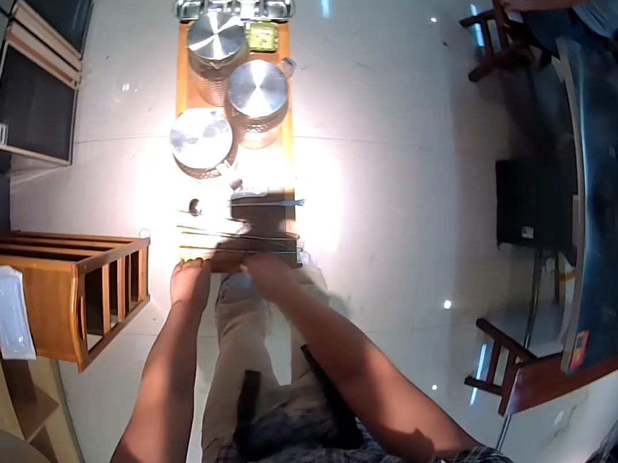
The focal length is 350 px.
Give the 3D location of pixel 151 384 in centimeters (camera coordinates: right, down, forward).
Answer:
(-18.2, 17.9, 35.7)

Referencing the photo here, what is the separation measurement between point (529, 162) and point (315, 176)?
1.128m

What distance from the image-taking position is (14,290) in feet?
2.008

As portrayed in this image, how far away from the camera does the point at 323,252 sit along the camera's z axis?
140.1 cm

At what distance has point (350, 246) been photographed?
4.716ft

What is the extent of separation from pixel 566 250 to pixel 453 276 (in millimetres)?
871

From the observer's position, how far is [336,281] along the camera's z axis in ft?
4.752

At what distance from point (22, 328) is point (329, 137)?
1241 mm

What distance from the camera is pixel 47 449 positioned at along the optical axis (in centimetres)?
111.4

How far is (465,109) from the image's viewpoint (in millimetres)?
1510

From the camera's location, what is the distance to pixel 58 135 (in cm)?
107.9

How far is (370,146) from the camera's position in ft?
4.638

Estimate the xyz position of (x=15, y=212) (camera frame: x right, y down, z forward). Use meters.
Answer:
(-1.252, -0.106, 1.132)

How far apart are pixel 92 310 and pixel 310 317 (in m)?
0.686

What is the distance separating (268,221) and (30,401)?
149.1cm

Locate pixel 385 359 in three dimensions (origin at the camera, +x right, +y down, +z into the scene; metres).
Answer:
(0.091, 0.147, 0.387)

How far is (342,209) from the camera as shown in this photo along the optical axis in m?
1.424

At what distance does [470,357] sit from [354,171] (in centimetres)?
114.7
